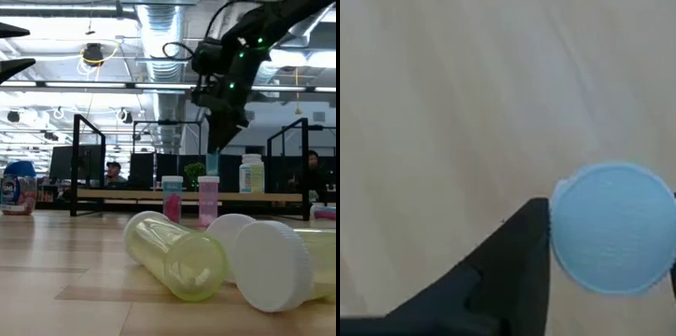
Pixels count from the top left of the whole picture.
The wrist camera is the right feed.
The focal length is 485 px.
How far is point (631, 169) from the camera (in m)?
0.096
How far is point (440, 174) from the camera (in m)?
0.185
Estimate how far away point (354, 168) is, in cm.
18.3
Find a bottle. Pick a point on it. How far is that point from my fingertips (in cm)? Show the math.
Where the fingertips would meet: at (605, 218), depth ≈ 10.9 cm
Bottle: at (615, 227), depth ≈ 9.3 cm
Ahead = object depth − fingertip depth = 9.3 − 10.9 = -1.6 cm
Right of the fingertips ≈ 0.0 cm
Down from the fingertips ≈ -0.1 cm
Total distance = √(ahead² + right² + down²) = √((-1.6)² + 0.0² + (-0.1)²) = 1.6 cm
